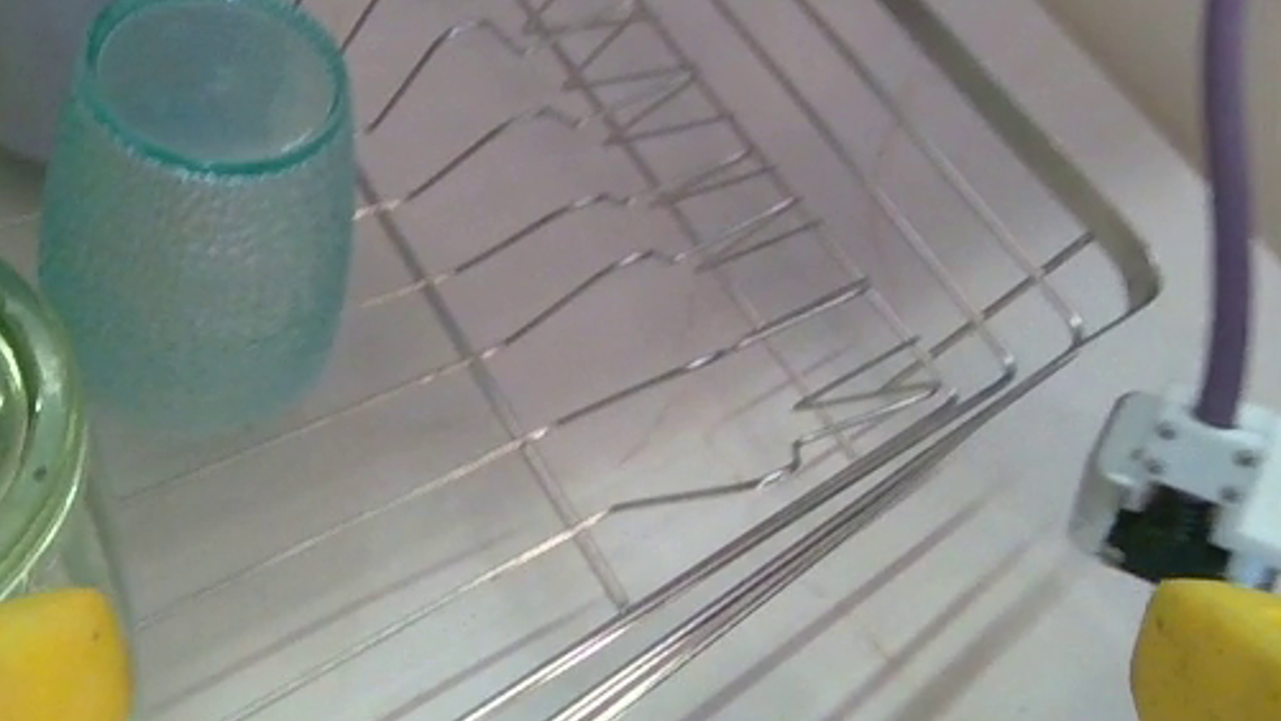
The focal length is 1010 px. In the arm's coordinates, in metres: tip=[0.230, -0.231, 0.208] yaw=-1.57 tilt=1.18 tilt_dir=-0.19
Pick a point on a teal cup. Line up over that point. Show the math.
Teal cup: pixel (203, 200)
Spot straight below the gripper: below the image
Error right in the image ≈ -0.055 m
Error up in the image ≈ 0.101 m
Image right, in the arm's axes = (cos(yaw), sin(yaw)) = (cos(-1.57), sin(-1.57)) = (0.001, -1.000)
Image up, in the arm's axes = (-sin(yaw), cos(yaw)) = (1.000, 0.001)
Move = error right × image right + error up × image up = -0.055 × (0.001, -1.000) + 0.101 × (1.000, 0.001) = (0.101, 0.055) m
Goal = tip + move = (0.230, -0.231) + (0.101, 0.055) = (0.331, -0.176) m
Distance to move = √(0.101² + 0.055²) = 0.115 m
Lined up before the move (within 0.02 m)? 0.115 ≥ 0.02, so no
